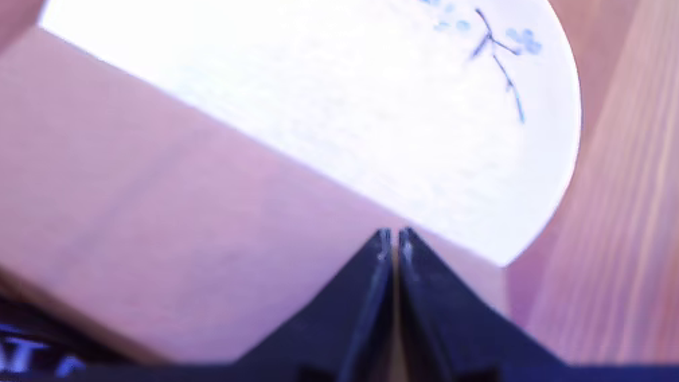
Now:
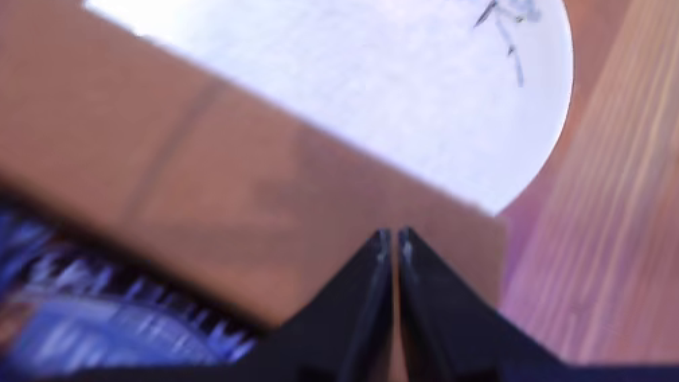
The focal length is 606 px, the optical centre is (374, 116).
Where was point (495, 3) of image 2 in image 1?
[491, 36]
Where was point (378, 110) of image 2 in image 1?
[368, 150]
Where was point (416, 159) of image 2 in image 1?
[411, 203]
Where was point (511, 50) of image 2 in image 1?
[509, 85]
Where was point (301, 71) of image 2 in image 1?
[283, 107]
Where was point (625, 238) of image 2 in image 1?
[641, 291]
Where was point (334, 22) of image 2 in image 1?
[318, 55]
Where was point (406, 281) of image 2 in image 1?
on the gripper
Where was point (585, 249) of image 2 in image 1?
[598, 304]
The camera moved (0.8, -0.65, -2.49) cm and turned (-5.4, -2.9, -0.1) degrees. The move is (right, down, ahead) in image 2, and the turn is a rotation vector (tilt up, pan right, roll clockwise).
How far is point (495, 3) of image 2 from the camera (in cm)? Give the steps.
In image 1: (491, 36)
Lens distortion: small
Corrected for the turn = (491, 36) rotated by (5.4, 2.9, 0.1) degrees = (526, -24)
Parallax in x = 526 - 495 = 31 px
Pixels from centre = 526 - 374 = 152 px
Depth = (focal length * move right - pixels from centre * move ahead) / parallax = (606 * 0.8 - 152 * (-2.49)) / 31 = (484.8 - (-378.48)) / 31 = 863.28 / 31 = 27.8 cm
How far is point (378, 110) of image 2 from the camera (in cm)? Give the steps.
In image 1: (368, 150)
Lens distortion: small
Corrected for the turn = (368, 150) rotated by (5.4, 2.9, 0.1) degrees = (399, 93)
Parallax in x = 399 - 378 = 21 px
Pixels from centre = 399 - 374 = 25 px
Depth = (focal length * move right - pixels from centre * move ahead) / parallax = (606 * 0.8 - 25 * (-2.49)) / 21 = (484.8 - (-62.25)) / 21 = 547.05 / 21 = 26.0 cm
